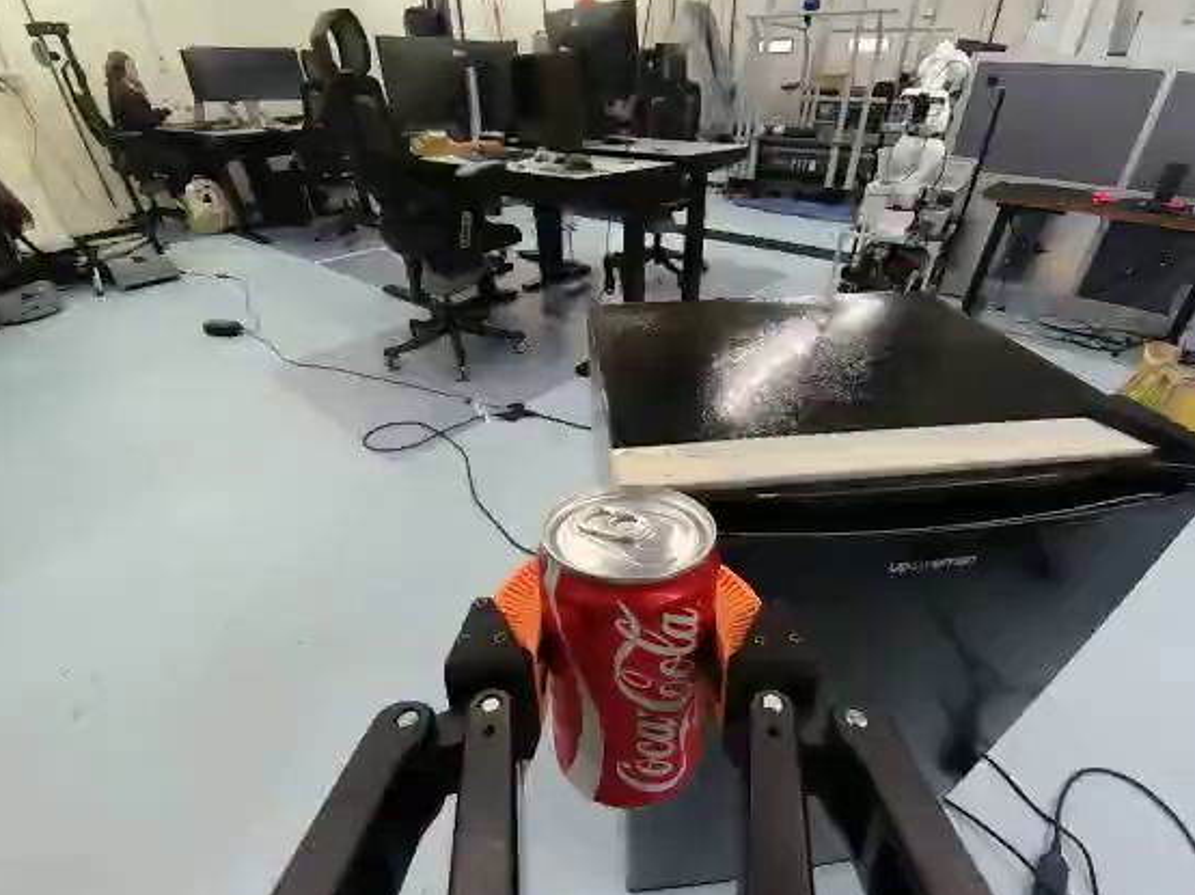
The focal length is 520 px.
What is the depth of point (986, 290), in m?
3.088
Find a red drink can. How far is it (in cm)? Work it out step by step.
Pixel: (615, 727)
Edges: (553, 646), (706, 646)
Size in pixels = 706 − 553 = 153 px
Real size ≈ 4.7 cm
Depth = focal length × real size / size in pixels = 520 × 4.7 / 153 = 16.0 cm
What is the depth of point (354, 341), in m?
2.544
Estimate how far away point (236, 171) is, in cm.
421.8
